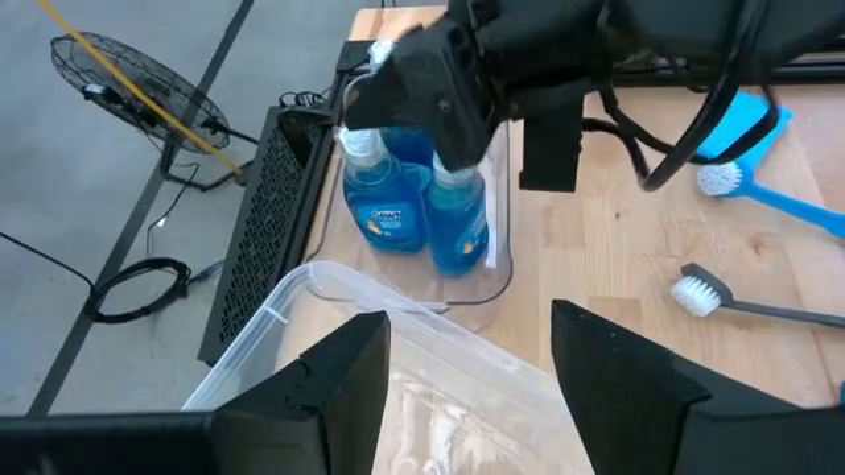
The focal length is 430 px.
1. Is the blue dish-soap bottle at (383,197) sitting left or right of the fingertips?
left
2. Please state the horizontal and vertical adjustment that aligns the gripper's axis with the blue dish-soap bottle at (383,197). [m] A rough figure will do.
0.05 m left, 0.04 m down
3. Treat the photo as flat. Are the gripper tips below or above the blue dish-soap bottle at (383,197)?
below
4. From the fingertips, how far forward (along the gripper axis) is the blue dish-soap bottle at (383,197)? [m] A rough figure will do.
0.27 m
